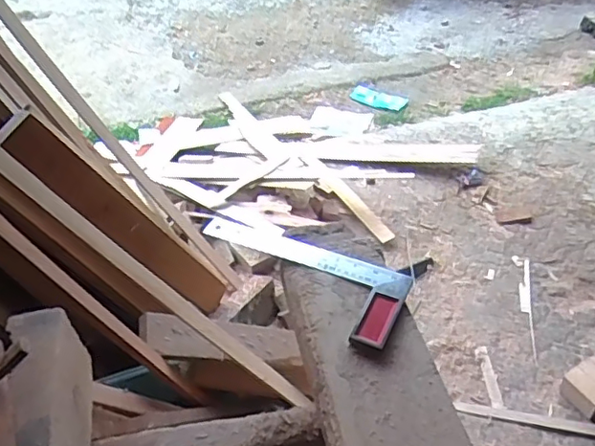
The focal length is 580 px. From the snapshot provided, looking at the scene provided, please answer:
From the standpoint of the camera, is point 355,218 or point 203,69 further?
point 203,69

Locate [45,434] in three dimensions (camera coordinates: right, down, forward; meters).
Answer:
(-0.251, 0.210, 0.604)

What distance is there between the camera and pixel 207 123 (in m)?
2.28

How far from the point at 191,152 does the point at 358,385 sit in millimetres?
1494

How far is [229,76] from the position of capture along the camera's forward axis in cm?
258.7

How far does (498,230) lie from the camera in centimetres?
177.5

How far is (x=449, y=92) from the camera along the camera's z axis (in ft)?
8.03

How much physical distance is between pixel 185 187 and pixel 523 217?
41.97 inches

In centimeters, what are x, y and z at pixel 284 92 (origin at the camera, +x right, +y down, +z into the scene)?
(-5.5, -56.0, 247.5)

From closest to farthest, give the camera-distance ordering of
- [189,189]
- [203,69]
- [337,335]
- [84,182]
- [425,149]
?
[337,335] → [84,182] → [189,189] → [425,149] → [203,69]

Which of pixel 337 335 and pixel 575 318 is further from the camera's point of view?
pixel 575 318

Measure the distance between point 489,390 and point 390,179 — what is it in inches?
28.90

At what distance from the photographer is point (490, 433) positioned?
4.347ft

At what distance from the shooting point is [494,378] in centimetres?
141.8

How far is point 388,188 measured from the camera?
1866 millimetres

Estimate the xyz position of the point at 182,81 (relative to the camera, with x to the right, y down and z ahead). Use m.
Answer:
(-0.501, -0.616, 2.535)

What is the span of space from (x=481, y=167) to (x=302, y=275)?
138.3 centimetres

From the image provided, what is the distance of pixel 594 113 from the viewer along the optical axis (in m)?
2.21

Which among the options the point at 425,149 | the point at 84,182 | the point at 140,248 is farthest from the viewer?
the point at 425,149

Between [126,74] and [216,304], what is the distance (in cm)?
158.8

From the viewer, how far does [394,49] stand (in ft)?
9.12

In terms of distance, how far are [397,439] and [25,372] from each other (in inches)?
15.63

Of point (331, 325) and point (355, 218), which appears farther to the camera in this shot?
point (355, 218)
